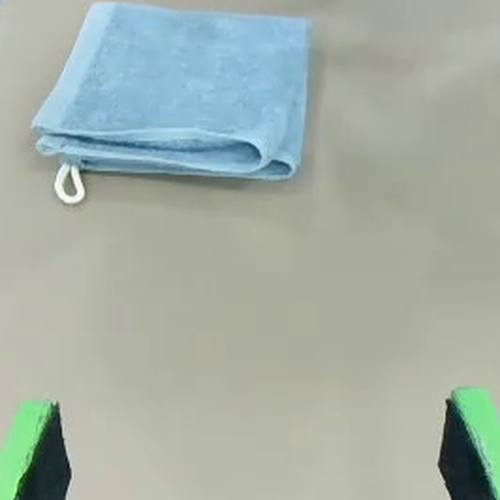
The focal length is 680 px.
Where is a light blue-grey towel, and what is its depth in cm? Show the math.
Pixel: (162, 91)
Endpoints: (56, 83), (305, 102)
Apparent size = sqrt((305 - 56)^2 + (102 - 83)^2) = 250 px
Real size: about 19.8 cm
Distance from the camera = focal length * real size / apparent size = 680 * 19.8 / 250 = 53.9 cm
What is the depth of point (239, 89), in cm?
52.3
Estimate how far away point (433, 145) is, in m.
0.50
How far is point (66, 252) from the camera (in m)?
0.43
